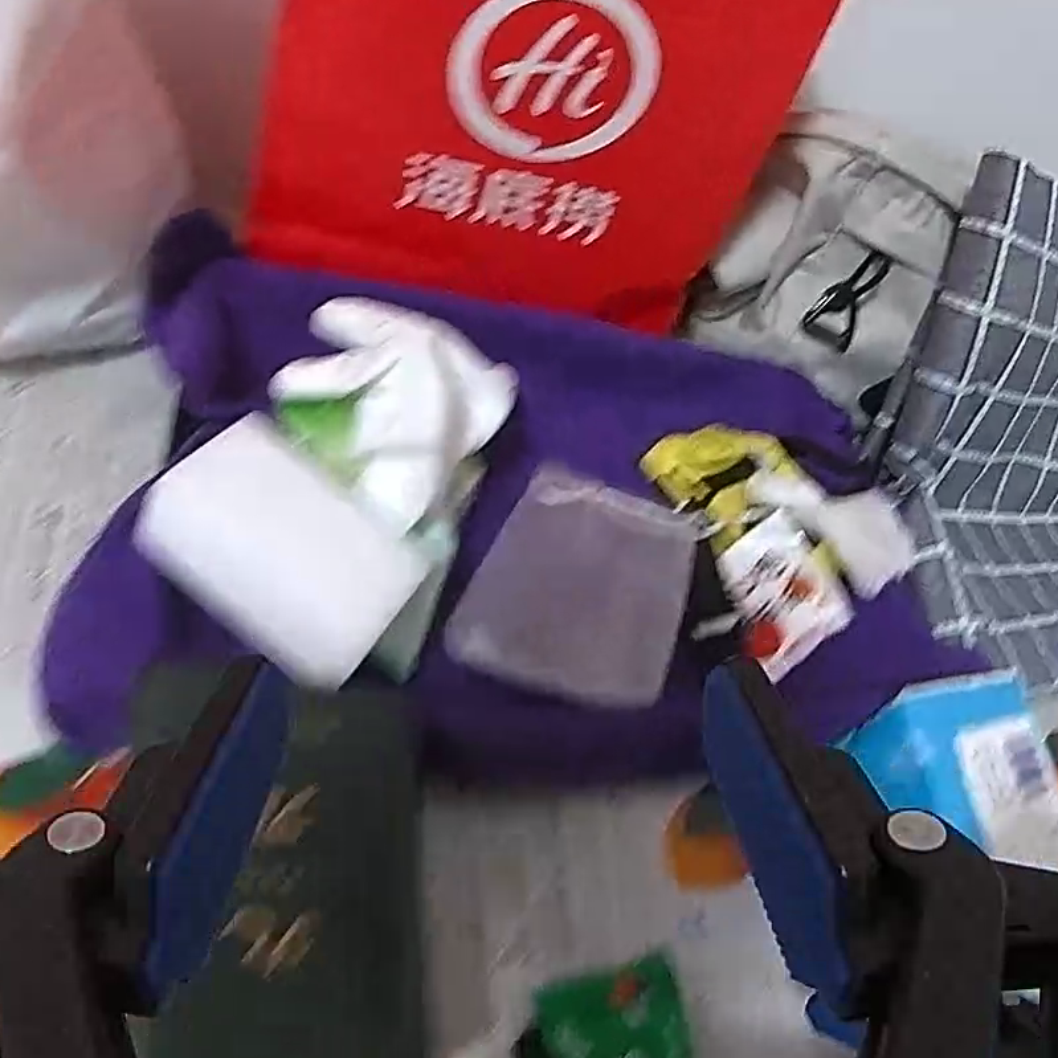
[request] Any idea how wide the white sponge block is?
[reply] 5.6 centimeters
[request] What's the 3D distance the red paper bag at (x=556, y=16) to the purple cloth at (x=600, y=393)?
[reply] 19.0 centimeters
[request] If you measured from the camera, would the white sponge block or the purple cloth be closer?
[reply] The white sponge block
